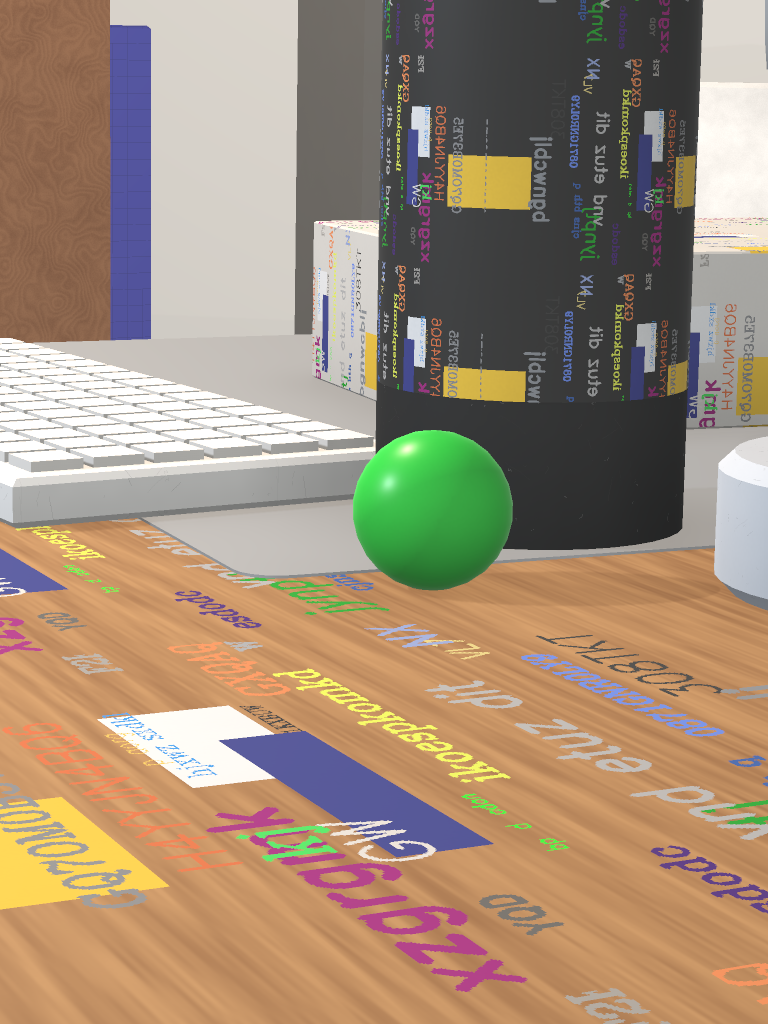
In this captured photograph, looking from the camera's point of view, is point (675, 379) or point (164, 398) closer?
point (675, 379)

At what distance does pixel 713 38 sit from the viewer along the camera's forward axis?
412.3 cm

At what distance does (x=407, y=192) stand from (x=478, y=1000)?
360mm

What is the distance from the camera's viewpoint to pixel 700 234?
98.1cm

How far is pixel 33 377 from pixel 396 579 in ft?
0.96

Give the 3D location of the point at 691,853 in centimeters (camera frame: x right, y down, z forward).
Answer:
(5.2, 5.8, 43.0)

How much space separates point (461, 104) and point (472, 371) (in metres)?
0.07

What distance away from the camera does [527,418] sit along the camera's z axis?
0.68 metres

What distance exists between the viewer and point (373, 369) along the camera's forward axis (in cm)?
96.3

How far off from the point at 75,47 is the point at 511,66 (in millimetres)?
2250

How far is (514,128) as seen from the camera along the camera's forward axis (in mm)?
665

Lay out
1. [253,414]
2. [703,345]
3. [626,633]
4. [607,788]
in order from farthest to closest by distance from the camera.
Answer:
[703,345] → [253,414] → [626,633] → [607,788]

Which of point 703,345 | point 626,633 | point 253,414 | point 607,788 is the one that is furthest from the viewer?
point 703,345

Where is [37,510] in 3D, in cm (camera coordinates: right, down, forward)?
(-9.6, 0.0, 70.2)

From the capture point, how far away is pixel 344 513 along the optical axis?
28.85 inches

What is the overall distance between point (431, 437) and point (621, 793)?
0.18m

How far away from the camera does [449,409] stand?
0.69m

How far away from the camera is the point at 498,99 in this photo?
0.66 m

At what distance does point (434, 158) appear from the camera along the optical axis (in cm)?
67.6

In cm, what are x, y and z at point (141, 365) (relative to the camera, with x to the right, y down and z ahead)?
(-10.1, -6.1, 106.0)

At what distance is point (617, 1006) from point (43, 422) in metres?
0.45

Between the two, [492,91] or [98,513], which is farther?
[98,513]

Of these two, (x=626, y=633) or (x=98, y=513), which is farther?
(x=98, y=513)
